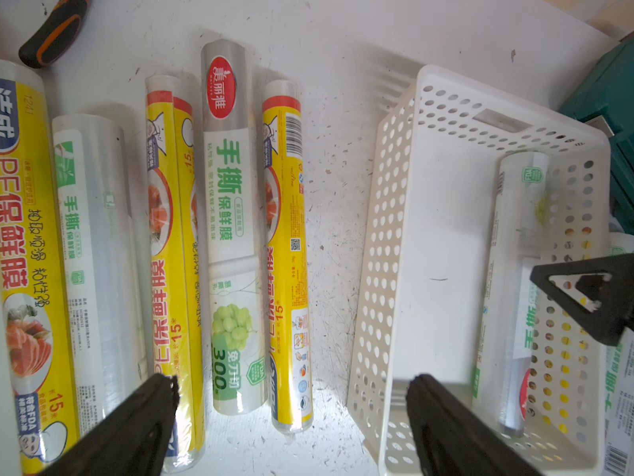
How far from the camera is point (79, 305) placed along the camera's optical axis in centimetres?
18.0

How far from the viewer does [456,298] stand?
0.35 meters

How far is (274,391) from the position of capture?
0.798ft

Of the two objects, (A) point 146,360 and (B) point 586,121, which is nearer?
(A) point 146,360

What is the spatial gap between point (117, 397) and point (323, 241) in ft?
0.72

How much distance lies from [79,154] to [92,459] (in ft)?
0.69

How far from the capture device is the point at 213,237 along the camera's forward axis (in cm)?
21.9

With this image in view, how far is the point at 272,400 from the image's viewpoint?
0.24m

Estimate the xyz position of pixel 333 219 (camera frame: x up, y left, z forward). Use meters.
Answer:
(0.019, -0.017, 0.302)

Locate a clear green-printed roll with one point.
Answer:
[232, 230]

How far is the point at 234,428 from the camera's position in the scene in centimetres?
25.6

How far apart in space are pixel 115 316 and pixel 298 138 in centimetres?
21.2

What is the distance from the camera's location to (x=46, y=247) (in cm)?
18.5

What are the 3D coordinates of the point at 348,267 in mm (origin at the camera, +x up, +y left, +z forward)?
(-32, -34, 304)

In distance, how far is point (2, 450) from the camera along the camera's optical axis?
19.3 cm

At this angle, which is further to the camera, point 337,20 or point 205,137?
point 337,20

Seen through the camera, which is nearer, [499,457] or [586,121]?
[499,457]

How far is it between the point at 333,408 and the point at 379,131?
0.29m

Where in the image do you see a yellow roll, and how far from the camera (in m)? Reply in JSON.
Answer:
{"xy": [286, 247], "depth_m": 0.245}
